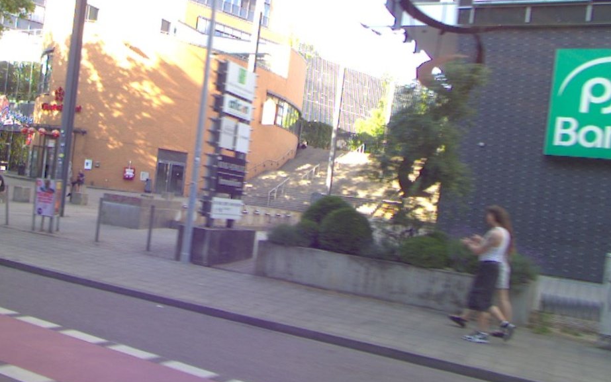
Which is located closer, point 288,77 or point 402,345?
point 402,345

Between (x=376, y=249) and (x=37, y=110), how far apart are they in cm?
4126

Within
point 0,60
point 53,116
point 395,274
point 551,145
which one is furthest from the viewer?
point 0,60

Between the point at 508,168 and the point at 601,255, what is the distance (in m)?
2.99

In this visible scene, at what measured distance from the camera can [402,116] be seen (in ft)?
38.9

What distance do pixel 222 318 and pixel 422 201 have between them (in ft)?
15.3

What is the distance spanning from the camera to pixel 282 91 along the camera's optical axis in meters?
57.2

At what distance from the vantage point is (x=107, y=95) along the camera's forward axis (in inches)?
1747

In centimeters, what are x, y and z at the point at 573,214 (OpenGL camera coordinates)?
(665, -59, -1774)

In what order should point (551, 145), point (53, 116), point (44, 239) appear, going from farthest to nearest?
point (53, 116) > point (551, 145) > point (44, 239)

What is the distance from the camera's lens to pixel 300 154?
6445cm

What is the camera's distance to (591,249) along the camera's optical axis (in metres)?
17.5

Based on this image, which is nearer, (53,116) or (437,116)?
(437,116)

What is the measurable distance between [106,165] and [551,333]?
38367 millimetres

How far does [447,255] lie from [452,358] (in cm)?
332

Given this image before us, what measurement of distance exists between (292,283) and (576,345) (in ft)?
15.1

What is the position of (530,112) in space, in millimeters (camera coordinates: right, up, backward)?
(5762, 1960, -18213)

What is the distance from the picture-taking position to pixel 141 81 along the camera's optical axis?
4513 centimetres

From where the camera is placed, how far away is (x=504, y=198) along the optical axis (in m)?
18.3

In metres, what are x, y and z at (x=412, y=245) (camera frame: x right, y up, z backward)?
(1.76, -0.90, -11.45)

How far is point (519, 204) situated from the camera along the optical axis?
1819 cm

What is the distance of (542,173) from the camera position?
18043 mm

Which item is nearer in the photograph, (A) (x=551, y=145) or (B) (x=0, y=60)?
(A) (x=551, y=145)
